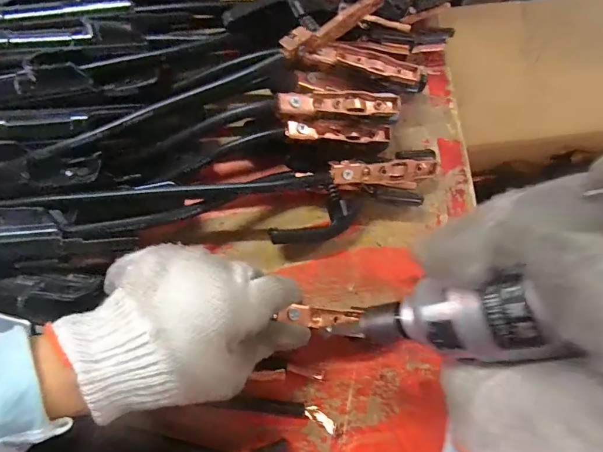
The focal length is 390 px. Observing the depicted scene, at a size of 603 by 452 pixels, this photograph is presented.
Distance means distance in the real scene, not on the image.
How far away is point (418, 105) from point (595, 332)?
0.922ft

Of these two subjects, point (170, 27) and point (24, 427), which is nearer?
point (24, 427)

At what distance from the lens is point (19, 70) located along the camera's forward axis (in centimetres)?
26.1

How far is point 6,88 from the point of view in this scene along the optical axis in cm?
26.3

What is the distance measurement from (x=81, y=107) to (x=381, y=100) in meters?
0.216

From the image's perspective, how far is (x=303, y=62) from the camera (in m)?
0.287

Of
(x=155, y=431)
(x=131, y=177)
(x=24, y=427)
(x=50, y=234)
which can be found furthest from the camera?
(x=131, y=177)

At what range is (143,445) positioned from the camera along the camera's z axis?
259 millimetres

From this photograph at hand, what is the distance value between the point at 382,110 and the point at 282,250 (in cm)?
13.3

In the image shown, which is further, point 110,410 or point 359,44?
point 359,44

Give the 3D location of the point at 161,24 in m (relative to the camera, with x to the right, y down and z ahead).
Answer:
(-0.111, -0.160, 0.307)

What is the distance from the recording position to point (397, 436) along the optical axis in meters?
0.279

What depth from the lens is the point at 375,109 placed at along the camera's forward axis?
0.296m

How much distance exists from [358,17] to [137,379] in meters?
0.280

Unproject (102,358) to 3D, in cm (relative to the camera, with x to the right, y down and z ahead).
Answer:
(-9.9, 6.5, 19.0)

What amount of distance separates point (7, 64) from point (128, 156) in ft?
0.321

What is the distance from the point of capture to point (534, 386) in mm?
138

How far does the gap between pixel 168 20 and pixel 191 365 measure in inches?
10.48

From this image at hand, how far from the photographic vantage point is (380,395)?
28.8 cm

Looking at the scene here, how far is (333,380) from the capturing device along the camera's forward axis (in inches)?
11.36

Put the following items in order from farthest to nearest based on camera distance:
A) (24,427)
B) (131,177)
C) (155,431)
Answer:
(131,177) → (155,431) → (24,427)

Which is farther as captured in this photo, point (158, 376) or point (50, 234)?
point (50, 234)

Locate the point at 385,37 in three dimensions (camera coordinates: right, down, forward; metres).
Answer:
(0.066, -0.149, 0.311)
